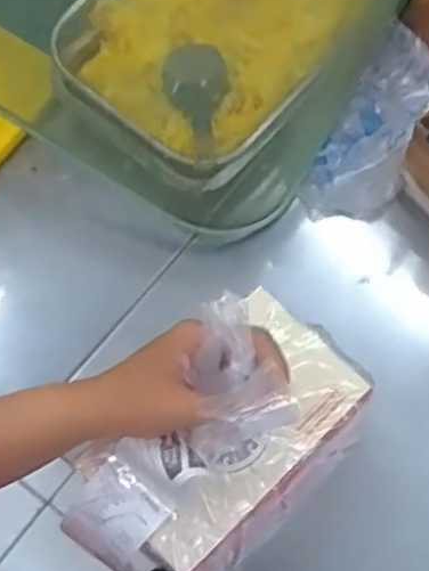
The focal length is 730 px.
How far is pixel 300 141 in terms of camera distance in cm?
68.4

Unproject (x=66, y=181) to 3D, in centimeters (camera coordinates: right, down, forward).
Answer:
(-13.6, -9.3, 72.0)

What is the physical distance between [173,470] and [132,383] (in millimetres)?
57

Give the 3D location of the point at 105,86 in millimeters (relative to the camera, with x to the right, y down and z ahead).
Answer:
(-93, -171, 684)

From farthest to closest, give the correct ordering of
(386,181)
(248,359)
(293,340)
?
1. (386,181)
2. (293,340)
3. (248,359)

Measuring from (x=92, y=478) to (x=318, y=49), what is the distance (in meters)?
0.415

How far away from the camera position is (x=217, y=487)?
46.2 centimetres

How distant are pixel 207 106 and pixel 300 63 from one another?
8.9cm

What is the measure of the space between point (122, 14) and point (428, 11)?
0.899 feet

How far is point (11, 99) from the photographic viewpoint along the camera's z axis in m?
0.719

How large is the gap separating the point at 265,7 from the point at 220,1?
41 millimetres

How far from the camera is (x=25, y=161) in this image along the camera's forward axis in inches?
28.28

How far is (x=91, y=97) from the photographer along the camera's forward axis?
0.671 meters

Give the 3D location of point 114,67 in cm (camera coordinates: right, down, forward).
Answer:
(-8.5, -18.7, 68.7)

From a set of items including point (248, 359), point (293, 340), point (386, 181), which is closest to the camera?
point (248, 359)

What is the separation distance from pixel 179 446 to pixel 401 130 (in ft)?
1.208

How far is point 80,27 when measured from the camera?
718mm

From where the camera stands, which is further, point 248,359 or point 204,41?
point 204,41

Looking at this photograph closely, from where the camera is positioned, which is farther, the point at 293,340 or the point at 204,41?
the point at 204,41

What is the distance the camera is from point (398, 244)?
0.701 meters

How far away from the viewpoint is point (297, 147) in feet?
2.248

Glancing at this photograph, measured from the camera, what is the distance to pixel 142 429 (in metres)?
0.435

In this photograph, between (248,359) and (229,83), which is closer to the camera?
(248,359)
